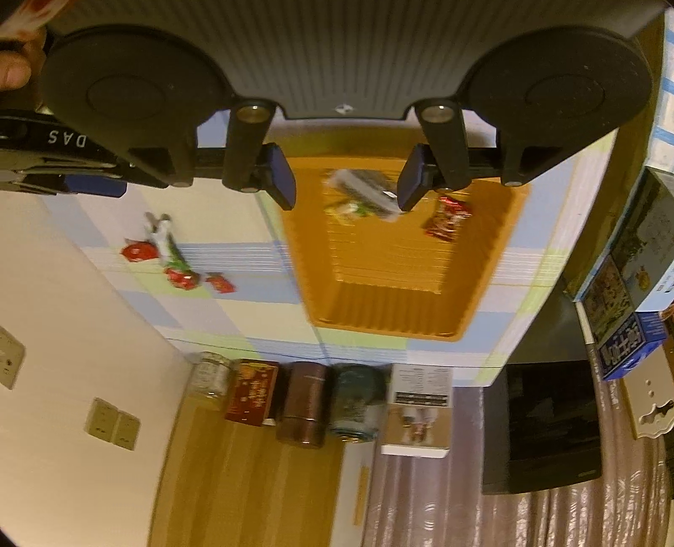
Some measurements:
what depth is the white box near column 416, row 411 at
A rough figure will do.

Roughly 59 cm.

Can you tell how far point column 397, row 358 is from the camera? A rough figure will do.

Roughly 64 cm from the viewpoint.

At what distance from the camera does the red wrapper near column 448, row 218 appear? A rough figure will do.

32 cm from the camera.

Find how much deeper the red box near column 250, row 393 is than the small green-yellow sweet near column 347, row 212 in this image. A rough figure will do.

Roughly 37 cm.

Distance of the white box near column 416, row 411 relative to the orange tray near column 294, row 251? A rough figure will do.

Roughly 44 cm in a straight line.

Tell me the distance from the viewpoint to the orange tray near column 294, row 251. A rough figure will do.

Roughly 33 cm.

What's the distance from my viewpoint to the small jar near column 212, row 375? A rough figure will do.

74 cm, roughly.

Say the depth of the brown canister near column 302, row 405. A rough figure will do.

66 cm or so.

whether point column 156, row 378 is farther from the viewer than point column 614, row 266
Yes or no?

Yes.

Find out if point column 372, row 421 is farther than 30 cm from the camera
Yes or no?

Yes.

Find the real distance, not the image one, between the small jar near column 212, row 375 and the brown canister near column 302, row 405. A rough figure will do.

They're about 26 cm apart.

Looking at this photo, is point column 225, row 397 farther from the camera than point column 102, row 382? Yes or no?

Yes.

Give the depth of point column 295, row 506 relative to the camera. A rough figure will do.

About 60 cm from the camera.

